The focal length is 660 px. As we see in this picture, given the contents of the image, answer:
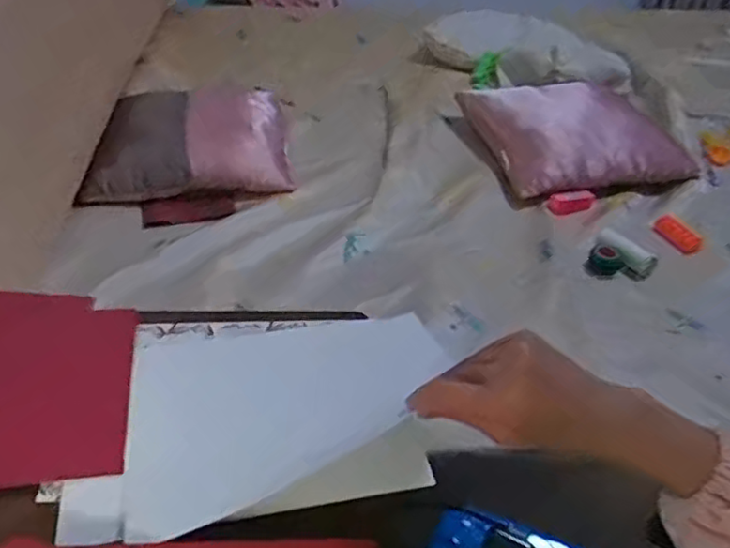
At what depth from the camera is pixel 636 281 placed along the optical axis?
1.19 meters

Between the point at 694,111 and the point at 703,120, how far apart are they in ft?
0.14

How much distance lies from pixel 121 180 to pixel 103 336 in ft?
2.54

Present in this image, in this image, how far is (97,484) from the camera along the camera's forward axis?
461mm

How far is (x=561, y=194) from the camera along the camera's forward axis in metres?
1.39

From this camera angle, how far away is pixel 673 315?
114.4 centimetres

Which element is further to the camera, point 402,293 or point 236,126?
point 236,126

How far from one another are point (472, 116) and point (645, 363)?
2.421 feet

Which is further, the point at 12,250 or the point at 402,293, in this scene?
the point at 402,293

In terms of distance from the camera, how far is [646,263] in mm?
1198

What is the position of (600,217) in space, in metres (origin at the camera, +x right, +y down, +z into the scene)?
(0.464, -0.113, 1.320)

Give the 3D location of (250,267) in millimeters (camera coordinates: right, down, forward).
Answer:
(-219, -12, 1248)

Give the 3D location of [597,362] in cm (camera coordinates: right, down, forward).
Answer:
(36.5, 13.9, 105.4)

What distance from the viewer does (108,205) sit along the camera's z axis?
4.069 ft

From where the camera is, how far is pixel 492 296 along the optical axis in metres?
1.10

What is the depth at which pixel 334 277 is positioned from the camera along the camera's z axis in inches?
48.21

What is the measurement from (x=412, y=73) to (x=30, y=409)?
4.910 feet

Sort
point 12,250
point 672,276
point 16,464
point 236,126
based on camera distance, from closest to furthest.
1. point 16,464
2. point 12,250
3. point 672,276
4. point 236,126

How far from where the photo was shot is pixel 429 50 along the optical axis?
2.01 m

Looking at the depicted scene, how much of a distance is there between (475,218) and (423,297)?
12.50 inches

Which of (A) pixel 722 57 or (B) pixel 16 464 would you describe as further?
(A) pixel 722 57

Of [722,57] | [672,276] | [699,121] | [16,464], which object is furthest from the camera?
[722,57]

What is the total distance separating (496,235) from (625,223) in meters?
0.25
